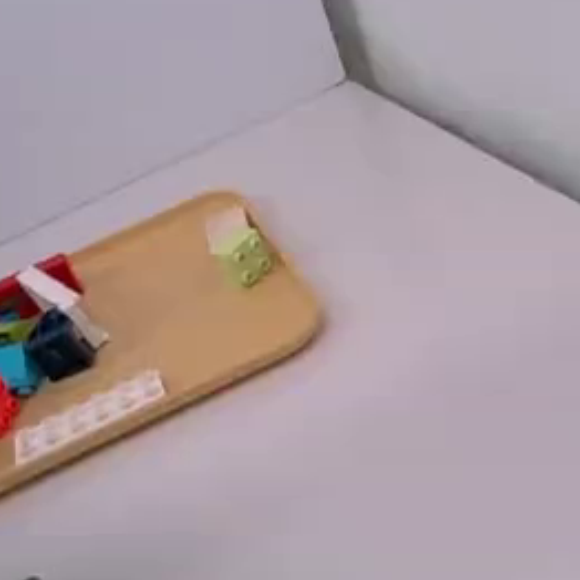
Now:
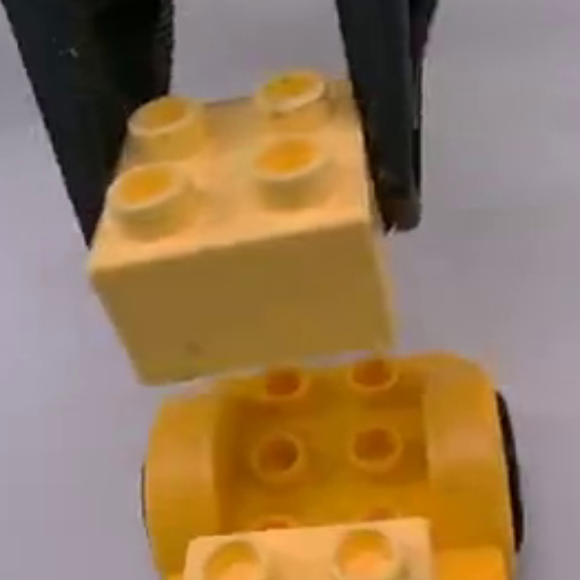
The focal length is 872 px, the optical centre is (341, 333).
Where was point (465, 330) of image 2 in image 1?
out of view
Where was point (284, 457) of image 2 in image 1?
out of view
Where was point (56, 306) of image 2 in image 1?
out of view
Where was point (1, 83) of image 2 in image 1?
out of view
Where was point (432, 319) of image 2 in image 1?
out of view
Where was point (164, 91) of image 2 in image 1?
out of view
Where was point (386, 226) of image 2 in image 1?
out of view
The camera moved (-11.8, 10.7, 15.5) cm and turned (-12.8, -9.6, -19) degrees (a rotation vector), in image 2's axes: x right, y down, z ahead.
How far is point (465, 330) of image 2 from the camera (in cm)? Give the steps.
Match in image 1: out of view, so can't triangulate
Estimated depth ~ 19.1 cm
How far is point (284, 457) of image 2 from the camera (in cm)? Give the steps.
Match in image 1: out of view, so can't triangulate
Estimated depth ~ 14.4 cm
